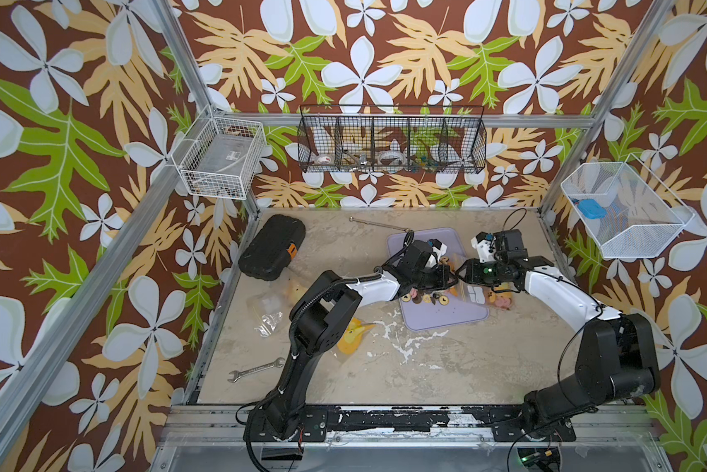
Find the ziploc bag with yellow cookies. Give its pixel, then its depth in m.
(262, 306), 0.935 m
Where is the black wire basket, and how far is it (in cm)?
(435, 139), 98.8 cm
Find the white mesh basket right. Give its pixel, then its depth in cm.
(643, 217), 78.6 cm
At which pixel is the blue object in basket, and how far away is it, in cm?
(590, 208), 86.5 cm
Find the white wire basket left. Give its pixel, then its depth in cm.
(219, 157), 87.0 cm
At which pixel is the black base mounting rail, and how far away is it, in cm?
(506, 423), 75.5 cm
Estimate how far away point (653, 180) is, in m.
0.750
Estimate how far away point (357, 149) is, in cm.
101.9
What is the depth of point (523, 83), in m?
0.883
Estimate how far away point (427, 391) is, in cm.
81.2
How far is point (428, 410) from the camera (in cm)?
78.4
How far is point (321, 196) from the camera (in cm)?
122.6
